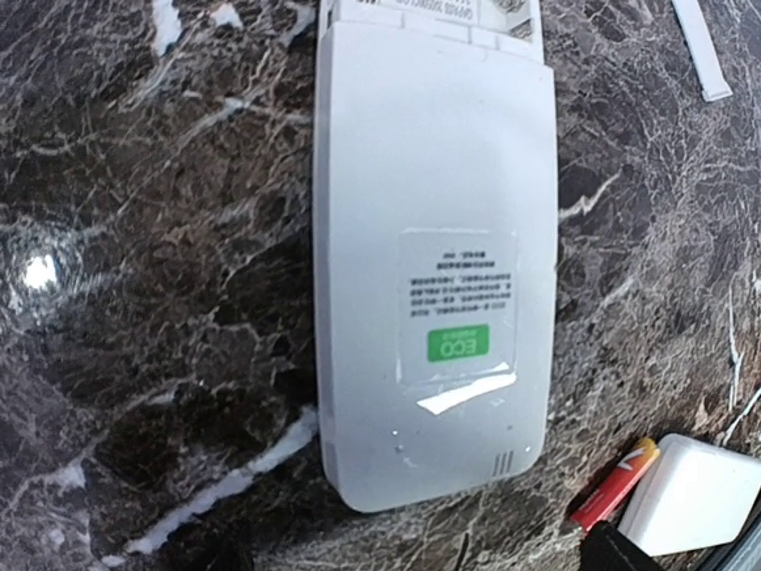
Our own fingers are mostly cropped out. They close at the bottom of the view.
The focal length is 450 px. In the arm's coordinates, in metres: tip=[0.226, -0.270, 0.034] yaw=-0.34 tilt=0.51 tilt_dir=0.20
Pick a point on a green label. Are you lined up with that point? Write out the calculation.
Green label: pixel (452, 343)
Going straight down, the gripper lands at: (381, 507)
Error right in the picture: about 0.010 m
Error up in the picture: about 0.047 m
Picture right, in the arm's axes = (cos(yaw), sin(yaw)) = (cos(-0.34), sin(-0.34)) = (0.943, -0.333)
Picture up, in the arm's axes = (-sin(yaw), cos(yaw)) = (0.333, 0.943)
Move = error right * picture right + error up * picture up = 0.010 * (0.943, -0.333) + 0.047 * (0.333, 0.943) = (0.025, 0.041) m
Target = tip + move = (0.226, -0.270) + (0.025, 0.041) = (0.251, -0.229) m
Distance to move = sqrt(0.025^2 + 0.041^2) = 0.048 m
Lined up (within 0.02 m)? 0.048 >= 0.02, so no
